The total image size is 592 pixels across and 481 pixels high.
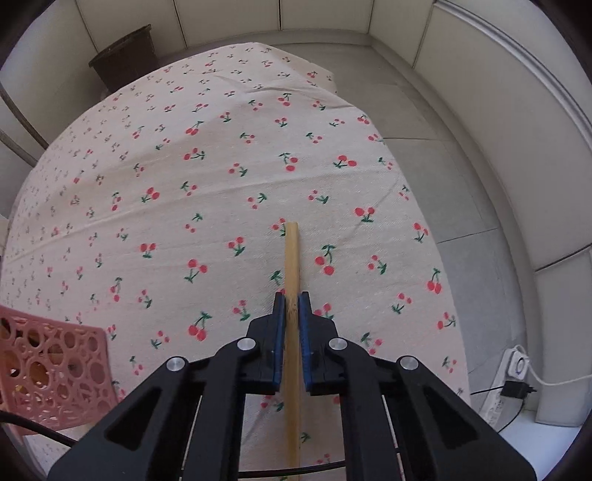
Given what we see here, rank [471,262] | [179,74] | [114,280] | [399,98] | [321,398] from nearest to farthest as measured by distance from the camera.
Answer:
1. [321,398]
2. [114,280]
3. [179,74]
4. [471,262]
5. [399,98]

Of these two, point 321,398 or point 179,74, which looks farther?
point 179,74

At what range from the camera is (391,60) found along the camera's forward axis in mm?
656

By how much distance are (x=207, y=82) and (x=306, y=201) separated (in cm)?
19.3

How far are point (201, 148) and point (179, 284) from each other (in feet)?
0.349

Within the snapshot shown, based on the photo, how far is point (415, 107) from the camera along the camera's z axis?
0.575m

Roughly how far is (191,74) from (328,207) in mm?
254

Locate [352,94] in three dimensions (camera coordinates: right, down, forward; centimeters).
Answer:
(18.8, -46.9, 58.3)

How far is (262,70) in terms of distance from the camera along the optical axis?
7.75 inches

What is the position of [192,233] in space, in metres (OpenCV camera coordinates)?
(-0.066, -0.007, 0.141)

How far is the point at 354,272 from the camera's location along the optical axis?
0.132 meters

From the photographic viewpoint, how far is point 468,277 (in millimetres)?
386

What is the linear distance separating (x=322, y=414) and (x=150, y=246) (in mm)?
156

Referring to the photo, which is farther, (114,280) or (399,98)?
(399,98)

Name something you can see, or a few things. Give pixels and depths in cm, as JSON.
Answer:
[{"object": "cherry-print tablecloth", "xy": [207, 178], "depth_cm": 15.4}, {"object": "lighter bamboo chopstick", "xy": [291, 259], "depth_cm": 13.1}]

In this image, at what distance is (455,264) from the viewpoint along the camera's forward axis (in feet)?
1.305

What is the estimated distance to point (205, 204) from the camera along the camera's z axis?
148 mm

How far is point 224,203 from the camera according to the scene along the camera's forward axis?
0.485ft
